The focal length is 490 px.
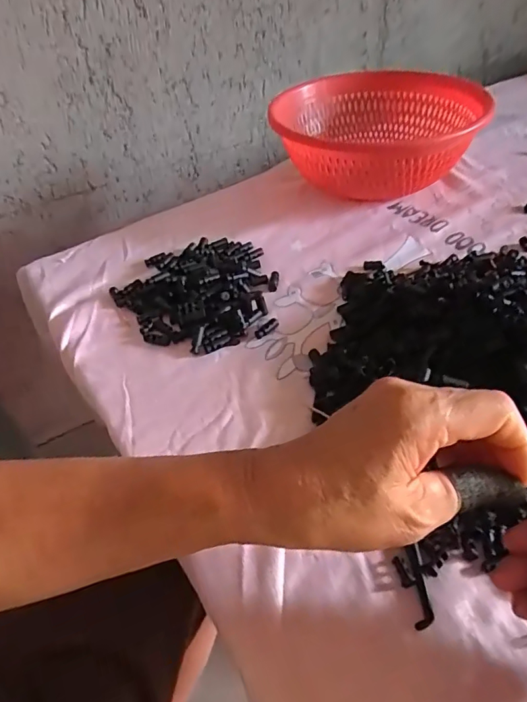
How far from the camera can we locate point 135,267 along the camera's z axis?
0.54 m

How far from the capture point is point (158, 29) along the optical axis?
0.73 m

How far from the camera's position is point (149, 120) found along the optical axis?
80.0 cm

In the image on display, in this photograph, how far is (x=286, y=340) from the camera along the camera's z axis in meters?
0.44

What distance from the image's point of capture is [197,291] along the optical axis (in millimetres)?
470

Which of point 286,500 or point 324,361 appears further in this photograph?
point 324,361

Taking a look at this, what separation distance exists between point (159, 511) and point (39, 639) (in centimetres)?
24.2

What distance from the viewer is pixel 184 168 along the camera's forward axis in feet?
2.87

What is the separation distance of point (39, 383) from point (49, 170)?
389 mm

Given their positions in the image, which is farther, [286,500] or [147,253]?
[147,253]

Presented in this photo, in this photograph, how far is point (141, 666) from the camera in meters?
0.41

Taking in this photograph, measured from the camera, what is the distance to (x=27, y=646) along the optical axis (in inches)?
14.68

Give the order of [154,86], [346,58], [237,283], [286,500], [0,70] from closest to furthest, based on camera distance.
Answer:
[286,500] < [237,283] < [0,70] < [154,86] < [346,58]

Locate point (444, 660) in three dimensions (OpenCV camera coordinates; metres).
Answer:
(0.093, 0.160, 0.252)

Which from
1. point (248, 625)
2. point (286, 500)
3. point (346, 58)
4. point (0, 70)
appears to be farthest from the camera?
point (346, 58)

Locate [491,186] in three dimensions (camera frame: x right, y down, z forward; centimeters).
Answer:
(28.4, -20.5, 60.7)

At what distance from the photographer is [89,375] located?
0.42 meters

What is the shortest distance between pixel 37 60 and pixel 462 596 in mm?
798

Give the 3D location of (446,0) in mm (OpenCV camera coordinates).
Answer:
(357, -684, 954)

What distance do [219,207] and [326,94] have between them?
22.9 cm

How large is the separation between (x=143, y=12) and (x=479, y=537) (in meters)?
0.79

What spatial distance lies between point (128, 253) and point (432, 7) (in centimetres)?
82.6

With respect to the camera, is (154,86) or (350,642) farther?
(154,86)
